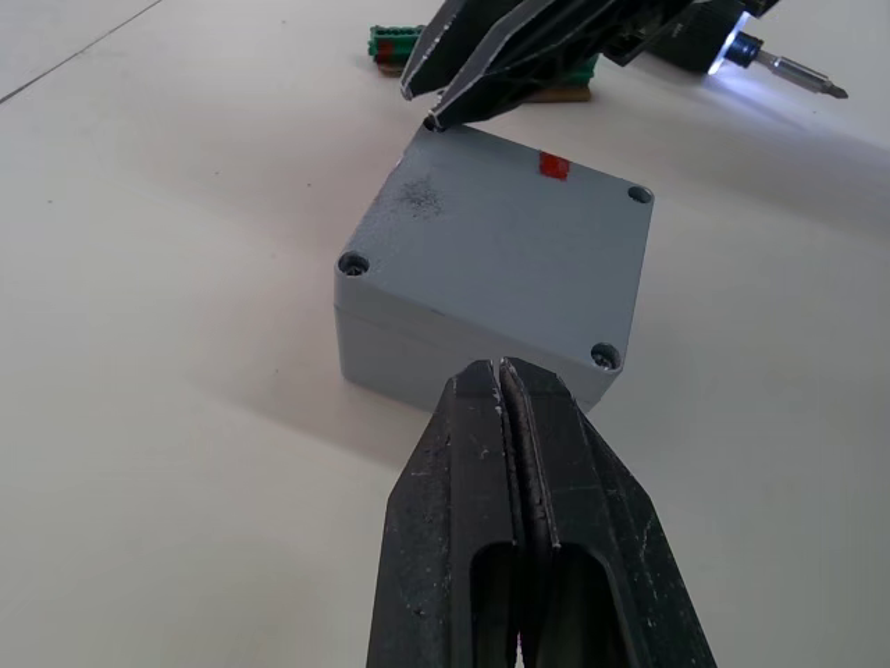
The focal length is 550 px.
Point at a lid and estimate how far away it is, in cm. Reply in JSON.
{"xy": [518, 234], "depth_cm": 14.6}
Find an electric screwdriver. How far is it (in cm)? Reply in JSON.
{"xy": [759, 57], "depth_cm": 28.7}
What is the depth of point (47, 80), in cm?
23.0
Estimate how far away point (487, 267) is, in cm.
13.8
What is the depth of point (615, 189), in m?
0.16
